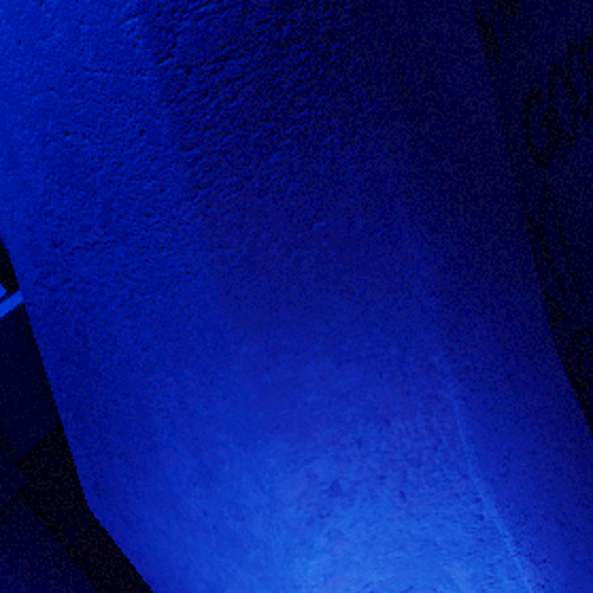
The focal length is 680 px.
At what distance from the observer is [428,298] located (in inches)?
58.7

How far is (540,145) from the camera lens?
8.85ft

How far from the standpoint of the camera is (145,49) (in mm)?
1371

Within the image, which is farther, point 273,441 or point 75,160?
point 75,160

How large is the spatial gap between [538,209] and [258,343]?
1.61 metres

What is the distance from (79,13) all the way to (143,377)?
888 mm

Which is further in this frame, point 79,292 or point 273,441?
point 79,292

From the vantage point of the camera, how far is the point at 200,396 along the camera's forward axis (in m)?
1.65

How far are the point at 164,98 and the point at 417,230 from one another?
0.61 m

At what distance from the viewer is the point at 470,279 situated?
5.27 ft

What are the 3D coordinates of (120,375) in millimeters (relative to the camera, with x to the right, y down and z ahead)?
(-453, 188, 1864)

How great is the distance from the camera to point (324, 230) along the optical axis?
57.2 inches

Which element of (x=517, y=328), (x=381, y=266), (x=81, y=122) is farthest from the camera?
(x=517, y=328)

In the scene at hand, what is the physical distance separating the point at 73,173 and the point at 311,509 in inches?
38.4

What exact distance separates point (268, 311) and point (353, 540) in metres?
0.55

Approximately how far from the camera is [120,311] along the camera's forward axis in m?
1.76

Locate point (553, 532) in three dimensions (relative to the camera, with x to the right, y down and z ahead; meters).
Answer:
(0.67, 0.59, 1.83)

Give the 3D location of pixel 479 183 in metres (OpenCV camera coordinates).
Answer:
(0.46, -0.29, 1.66)

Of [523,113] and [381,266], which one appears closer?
[381,266]

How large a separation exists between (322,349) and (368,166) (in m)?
0.41

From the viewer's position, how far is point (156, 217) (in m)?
1.53

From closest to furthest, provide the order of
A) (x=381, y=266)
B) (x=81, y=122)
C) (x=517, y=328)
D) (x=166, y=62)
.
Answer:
1. (x=166, y=62)
2. (x=381, y=266)
3. (x=81, y=122)
4. (x=517, y=328)

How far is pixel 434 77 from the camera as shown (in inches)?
60.7
